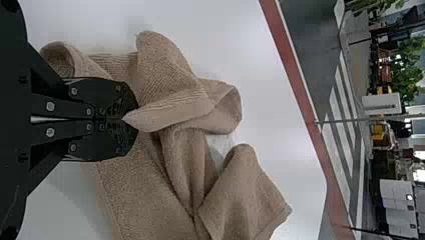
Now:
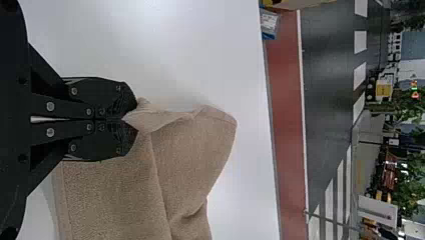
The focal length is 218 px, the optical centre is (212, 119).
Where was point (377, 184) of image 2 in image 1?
[376, 82]
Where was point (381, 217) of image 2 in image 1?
[386, 108]
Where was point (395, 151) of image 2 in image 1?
[386, 45]
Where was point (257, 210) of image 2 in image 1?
[261, 56]
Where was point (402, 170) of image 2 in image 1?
[396, 61]
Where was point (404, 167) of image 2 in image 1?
[397, 58]
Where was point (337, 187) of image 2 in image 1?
[339, 95]
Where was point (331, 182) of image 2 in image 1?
[332, 92]
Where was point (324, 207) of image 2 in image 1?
[332, 115]
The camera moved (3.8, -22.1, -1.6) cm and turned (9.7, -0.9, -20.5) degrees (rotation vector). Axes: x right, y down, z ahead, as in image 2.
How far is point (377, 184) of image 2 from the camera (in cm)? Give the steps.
In image 1: (376, 82)
Lens distortion: small
With the camera's turn undone = (376, 82) rotated by (-9.7, 0.9, 20.5) degrees = (379, 180)
Shift in y = 180 - 184 = -4 px, too small to triangulate
Estimated depth ≈ 825.4 cm
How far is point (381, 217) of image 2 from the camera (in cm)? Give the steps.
In image 1: (386, 108)
Lens distortion: small
With the camera's turn undone = (386, 108) rotated by (-9.7, 0.9, 20.5) degrees = (383, 210)
Shift in y = 210 - 217 = -7 px, too small to triangulate
Estimated depth ≈ 603.6 cm
